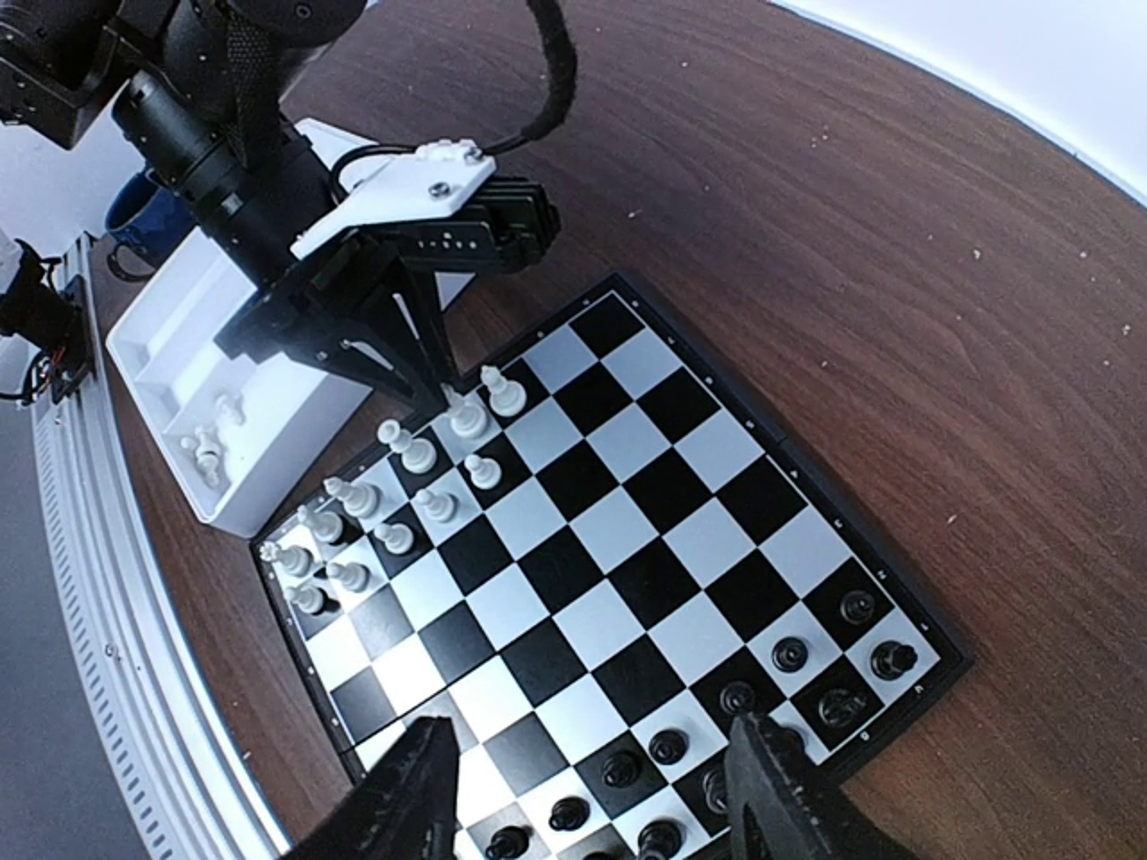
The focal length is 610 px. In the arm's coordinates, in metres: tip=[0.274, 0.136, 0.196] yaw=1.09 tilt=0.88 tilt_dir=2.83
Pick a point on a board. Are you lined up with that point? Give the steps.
Board: pixel (658, 536)
Spot straight below the gripper: (673, 718)
Error right in the picture ≈ -0.003 m
Error up in the picture ≈ 0.084 m
Picture right, in the arm's axes = (cos(yaw), sin(yaw)) = (cos(1.09), sin(1.09)) = (0.462, 0.887)
Picture up, in the arm's axes = (-sin(yaw), cos(yaw)) = (-0.887, 0.462)
Move = error right · picture right + error up · picture up = -0.003 · (0.462, 0.887) + 0.084 · (-0.887, 0.462) = (-0.076, 0.036) m
Goal = tip + move = (0.274, 0.136) + (-0.076, 0.036) = (0.198, 0.172) m
Length of the move = √((-0.076)² + 0.036²) = 0.084 m
Lined up (within 0.02 m)? 0.084 ≥ 0.02, so no
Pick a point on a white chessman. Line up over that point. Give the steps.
White chessman: pixel (416, 452)
Spot straight below the gripper: (673, 718)
Error right in the picture ≈ -0.128 m
Error up in the picture ≈ 0.136 m
Picture right, in the arm's axes = (cos(yaw), sin(yaw)) = (cos(1.09), sin(1.09)) = (0.462, 0.887)
Picture up, in the arm's axes = (-sin(yaw), cos(yaw)) = (-0.887, 0.462)
Move = error right · picture right + error up · picture up = -0.128 · (0.462, 0.887) + 0.136 · (-0.887, 0.462) = (-0.180, -0.051) m
Goal = tip + move = (0.274, 0.136) + (-0.180, -0.051) = (0.094, 0.085) m
Length of the move = √((-0.180)² + (-0.051)²) = 0.187 m
Lined up before the move (within 0.02 m)? 0.187 ≥ 0.02, so no
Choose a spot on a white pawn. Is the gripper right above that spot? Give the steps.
White pawn: pixel (508, 395)
Spot straight below the gripper: (673, 718)
Error right in the picture ≈ -0.077 m
Error up in the picture ≈ 0.164 m
Picture right, in the arm's axes = (cos(yaw), sin(yaw)) = (cos(1.09), sin(1.09)) = (0.462, 0.887)
Picture up, in the arm's axes = (-sin(yaw), cos(yaw)) = (-0.887, 0.462)
Move = error right · picture right + error up · picture up = -0.077 · (0.462, 0.887) + 0.164 · (-0.887, 0.462) = (-0.181, 0.007) m
Goal = tip + move = (0.274, 0.136) + (-0.181, 0.007) = (0.093, 0.143) m
Length of the move = √((-0.181)² + 0.007²) = 0.181 m
Lined up (within 0.02 m)? 0.181 ≥ 0.02, so no
